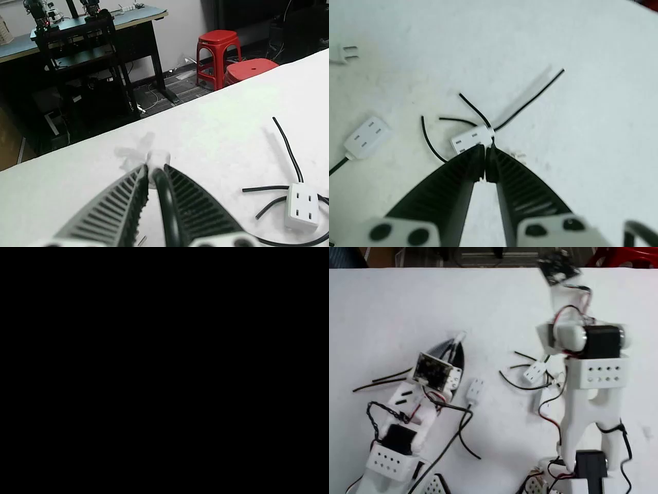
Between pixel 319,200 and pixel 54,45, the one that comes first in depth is pixel 319,200.
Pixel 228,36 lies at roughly 1.479 m from the camera.
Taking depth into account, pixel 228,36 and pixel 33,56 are 1.135 m apart.
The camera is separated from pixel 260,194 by 0.291 m.
